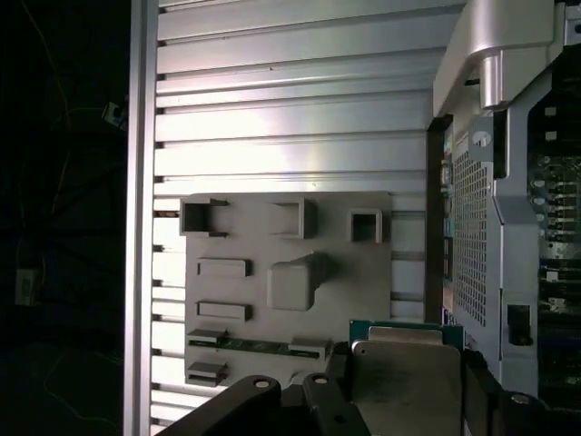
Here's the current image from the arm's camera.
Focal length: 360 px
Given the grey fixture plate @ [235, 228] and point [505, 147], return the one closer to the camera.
Point [505, 147]

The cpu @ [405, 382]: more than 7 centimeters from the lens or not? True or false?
True

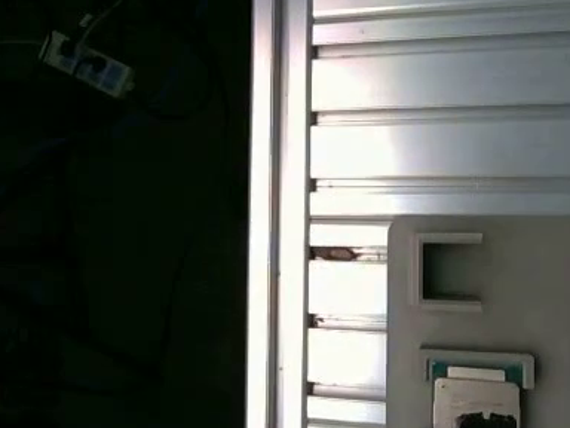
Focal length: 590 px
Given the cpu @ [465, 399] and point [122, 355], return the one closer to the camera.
The cpu @ [465, 399]

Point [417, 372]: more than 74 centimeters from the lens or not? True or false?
False

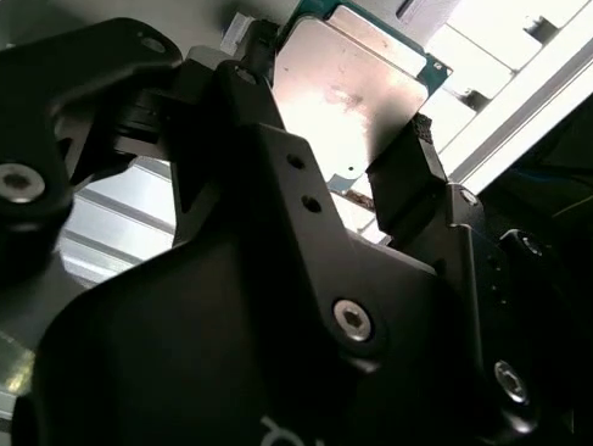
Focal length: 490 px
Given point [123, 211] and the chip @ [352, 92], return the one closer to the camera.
The chip @ [352, 92]

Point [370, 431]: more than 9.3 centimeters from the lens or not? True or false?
False

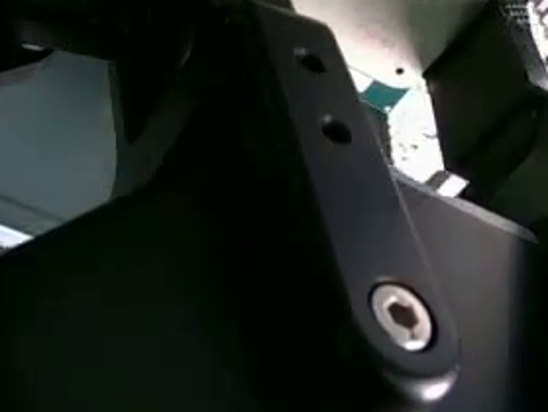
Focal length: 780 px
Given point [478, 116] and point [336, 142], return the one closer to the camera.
Point [336, 142]

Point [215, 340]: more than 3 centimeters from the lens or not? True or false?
True

